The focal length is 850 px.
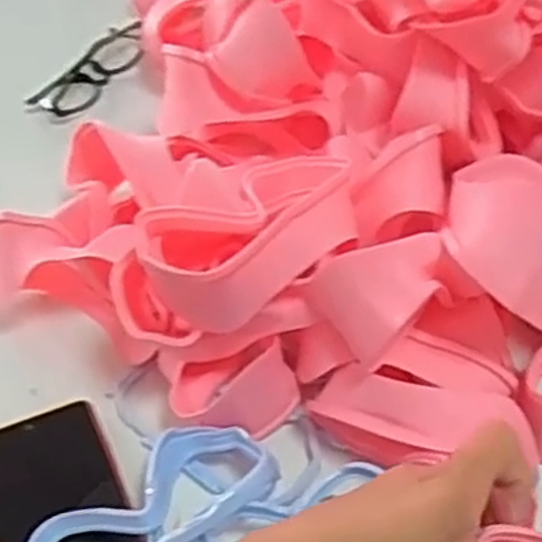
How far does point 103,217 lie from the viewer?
606 mm

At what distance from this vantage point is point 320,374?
0.524 m

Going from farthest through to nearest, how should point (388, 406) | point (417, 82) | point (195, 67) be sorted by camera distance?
point (195, 67)
point (417, 82)
point (388, 406)

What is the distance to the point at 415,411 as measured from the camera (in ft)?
1.518

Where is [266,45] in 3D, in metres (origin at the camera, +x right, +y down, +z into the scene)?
(0.000, -0.150, 0.611)

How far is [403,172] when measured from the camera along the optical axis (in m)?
0.551

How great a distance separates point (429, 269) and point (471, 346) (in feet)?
0.215

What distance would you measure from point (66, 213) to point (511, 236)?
30.1 centimetres

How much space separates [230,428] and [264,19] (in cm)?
27.7

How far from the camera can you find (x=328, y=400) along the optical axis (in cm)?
50.6

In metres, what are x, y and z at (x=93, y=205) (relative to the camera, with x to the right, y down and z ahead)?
(-0.117, -0.041, 0.605)

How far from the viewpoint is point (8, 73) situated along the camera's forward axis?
0.926m

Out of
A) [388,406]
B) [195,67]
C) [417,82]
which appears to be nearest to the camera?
[388,406]

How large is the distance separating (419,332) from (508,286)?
7.4 centimetres

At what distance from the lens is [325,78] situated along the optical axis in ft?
2.112

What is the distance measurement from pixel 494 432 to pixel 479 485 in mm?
26

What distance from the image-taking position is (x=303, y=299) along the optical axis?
0.502m

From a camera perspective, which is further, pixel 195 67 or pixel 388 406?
pixel 195 67

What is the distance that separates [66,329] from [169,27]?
0.973ft

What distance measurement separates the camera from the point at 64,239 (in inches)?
22.89

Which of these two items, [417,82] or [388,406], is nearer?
[388,406]

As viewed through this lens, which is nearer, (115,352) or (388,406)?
(388,406)

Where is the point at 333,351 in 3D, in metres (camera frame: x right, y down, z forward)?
(0.038, 0.049, 0.506)
